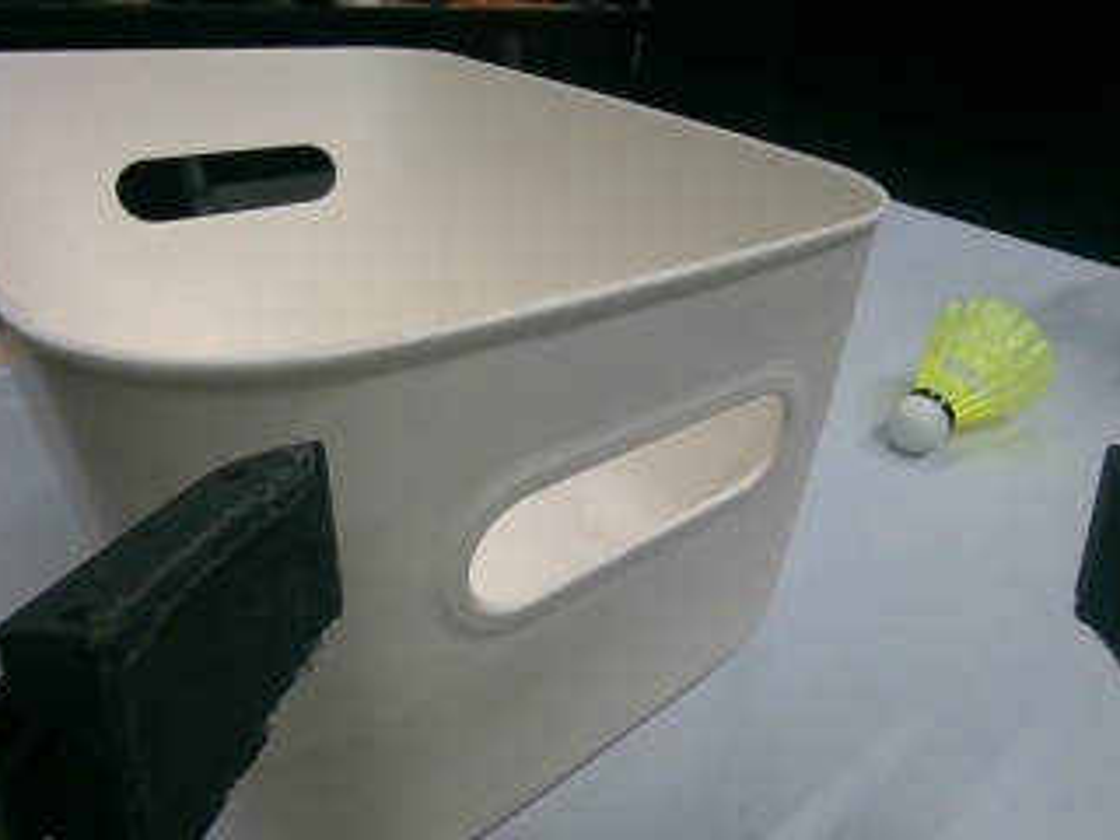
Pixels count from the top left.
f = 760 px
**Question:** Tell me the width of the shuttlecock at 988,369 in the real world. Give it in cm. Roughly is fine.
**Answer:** Approximately 5 cm.

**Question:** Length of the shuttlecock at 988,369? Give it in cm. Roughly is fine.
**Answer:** 7 cm.

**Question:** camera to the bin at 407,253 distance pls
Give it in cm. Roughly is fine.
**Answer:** The depth is 36 cm.

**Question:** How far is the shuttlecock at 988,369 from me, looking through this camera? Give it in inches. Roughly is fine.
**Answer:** Approximately 14 in.

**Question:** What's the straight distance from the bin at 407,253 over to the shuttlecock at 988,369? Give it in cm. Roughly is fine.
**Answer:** ~28 cm

